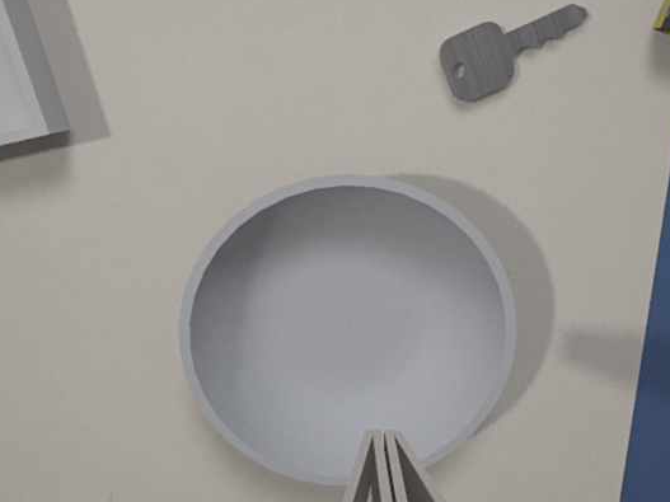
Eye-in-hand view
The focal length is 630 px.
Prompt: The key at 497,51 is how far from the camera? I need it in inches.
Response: roughly 6.8 inches

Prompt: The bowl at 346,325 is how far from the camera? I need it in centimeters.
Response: roughly 19.4 centimeters

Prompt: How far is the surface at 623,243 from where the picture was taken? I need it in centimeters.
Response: roughly 19.1 centimeters

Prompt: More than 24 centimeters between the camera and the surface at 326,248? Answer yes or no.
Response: no

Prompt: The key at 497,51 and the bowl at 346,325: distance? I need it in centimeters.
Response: roughly 9.1 centimeters

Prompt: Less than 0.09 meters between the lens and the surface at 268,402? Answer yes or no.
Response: no

